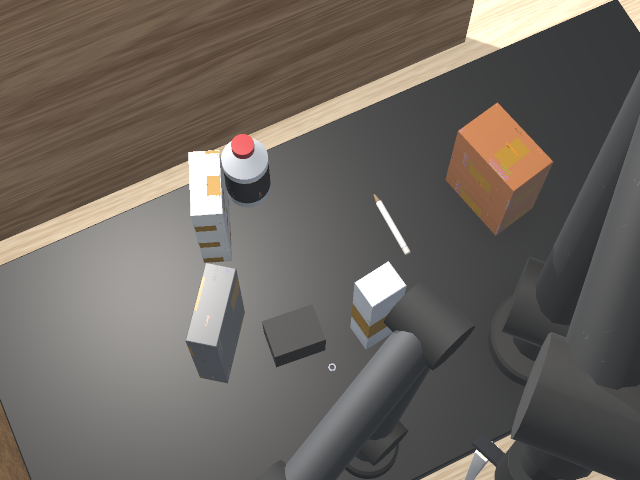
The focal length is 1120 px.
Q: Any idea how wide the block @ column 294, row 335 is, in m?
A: 0.07 metres.
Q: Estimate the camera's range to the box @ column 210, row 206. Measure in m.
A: 1.38 metres.
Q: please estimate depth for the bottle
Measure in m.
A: 1.47 metres.
